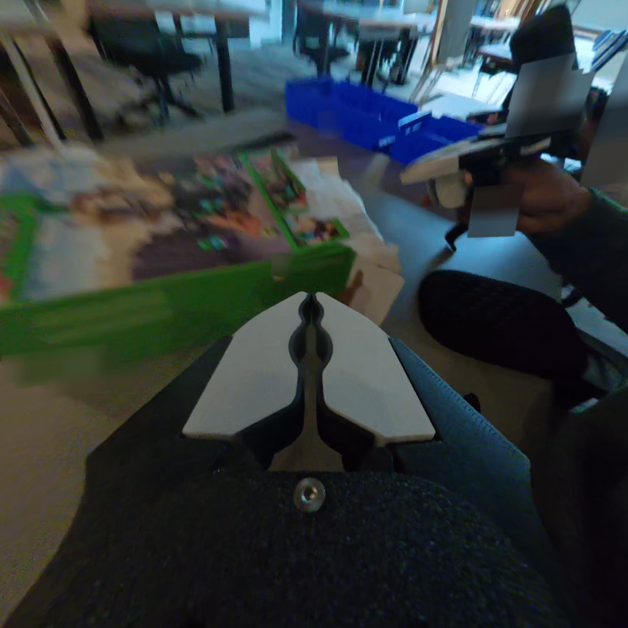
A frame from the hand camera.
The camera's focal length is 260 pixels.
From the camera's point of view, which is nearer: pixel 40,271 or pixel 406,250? pixel 40,271
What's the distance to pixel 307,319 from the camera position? approximately 13.0 centimetres
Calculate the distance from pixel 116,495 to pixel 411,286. approximately 34.0 centimetres
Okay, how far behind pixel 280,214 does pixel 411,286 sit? approximately 10.0 centimetres
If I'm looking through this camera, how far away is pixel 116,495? approximately 5.2 centimetres
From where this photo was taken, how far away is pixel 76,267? approximately 17.2 centimetres
